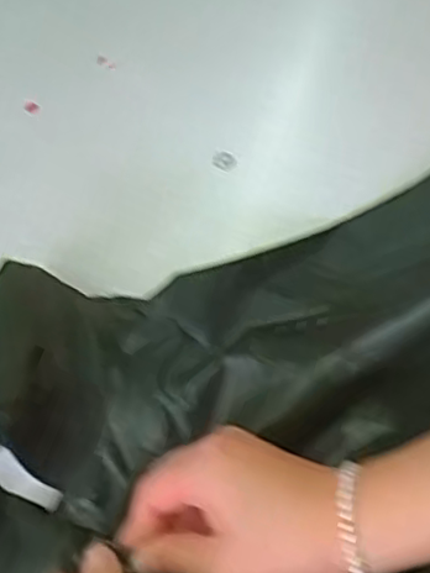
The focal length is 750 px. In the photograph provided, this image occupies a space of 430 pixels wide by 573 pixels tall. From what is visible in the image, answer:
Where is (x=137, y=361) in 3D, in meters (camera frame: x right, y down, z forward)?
(-0.042, 0.040, 0.431)

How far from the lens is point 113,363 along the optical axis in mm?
432

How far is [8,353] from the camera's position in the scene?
41.2 centimetres

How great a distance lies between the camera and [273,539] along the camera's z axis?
0.342m

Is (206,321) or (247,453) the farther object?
(206,321)

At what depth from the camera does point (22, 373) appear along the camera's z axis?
40.9 cm

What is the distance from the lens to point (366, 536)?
0.323 meters

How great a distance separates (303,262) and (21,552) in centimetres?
22.1

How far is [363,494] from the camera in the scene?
33.3 cm

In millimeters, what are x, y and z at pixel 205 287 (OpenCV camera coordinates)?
(-5, 0, 452)

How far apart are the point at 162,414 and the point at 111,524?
0.194 ft

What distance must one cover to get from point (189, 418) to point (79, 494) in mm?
67

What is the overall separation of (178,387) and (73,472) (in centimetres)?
6.8

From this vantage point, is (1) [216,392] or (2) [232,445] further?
(1) [216,392]

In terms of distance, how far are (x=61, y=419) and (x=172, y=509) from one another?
8.2 cm

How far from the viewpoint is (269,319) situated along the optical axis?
44.9 centimetres

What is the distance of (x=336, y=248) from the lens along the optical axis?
474mm

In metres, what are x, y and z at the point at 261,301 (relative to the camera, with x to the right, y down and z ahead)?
(0.028, 0.009, 0.453)

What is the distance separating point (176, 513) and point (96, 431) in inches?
2.78

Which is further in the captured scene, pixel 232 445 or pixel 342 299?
pixel 342 299

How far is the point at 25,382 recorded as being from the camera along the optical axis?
0.409m
